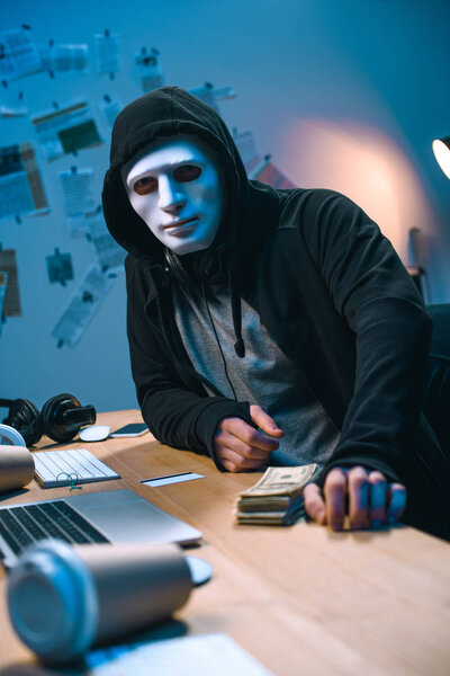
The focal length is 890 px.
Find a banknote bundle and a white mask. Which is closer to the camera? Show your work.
Banknote bundle: at (276, 497), depth ~ 111.9 cm
White mask: at (177, 192), depth ~ 153.0 cm
Comparison: 111.9 < 153.0
Closer to the camera: banknote bundle
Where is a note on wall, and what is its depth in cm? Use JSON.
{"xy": [81, 307], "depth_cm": 284.5}
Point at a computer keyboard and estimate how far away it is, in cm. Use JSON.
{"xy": [70, 468], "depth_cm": 146.8}
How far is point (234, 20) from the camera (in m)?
3.078
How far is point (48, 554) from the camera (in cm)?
85.5
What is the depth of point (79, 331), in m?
2.845
